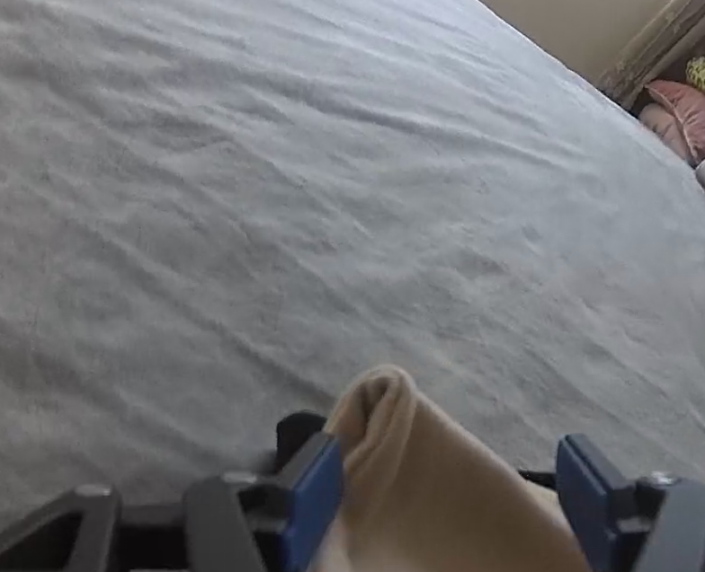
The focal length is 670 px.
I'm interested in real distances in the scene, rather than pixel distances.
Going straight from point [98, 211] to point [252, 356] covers 0.081 meters.
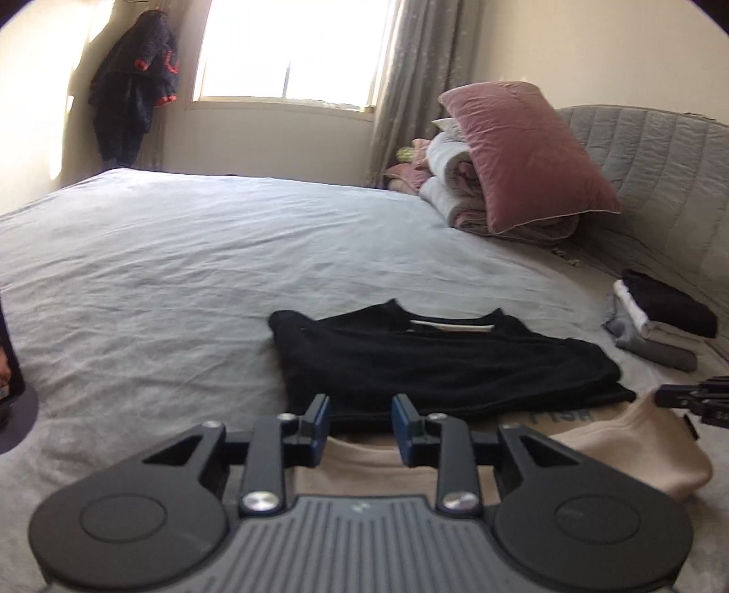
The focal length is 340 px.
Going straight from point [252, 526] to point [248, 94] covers 2.716 meters.
